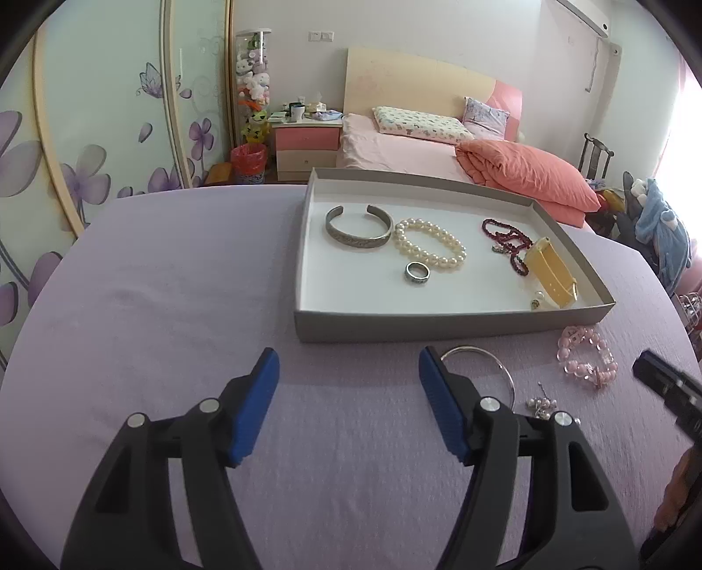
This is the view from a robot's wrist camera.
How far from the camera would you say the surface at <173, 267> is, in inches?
The surface at <173, 267> sits about 8.4 in away.
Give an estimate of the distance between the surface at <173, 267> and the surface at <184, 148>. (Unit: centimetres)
Around 137.8 cm, point to point.
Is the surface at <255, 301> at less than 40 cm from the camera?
yes
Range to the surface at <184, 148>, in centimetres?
Roughly 112.1 cm.
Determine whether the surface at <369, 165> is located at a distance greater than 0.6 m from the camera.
yes
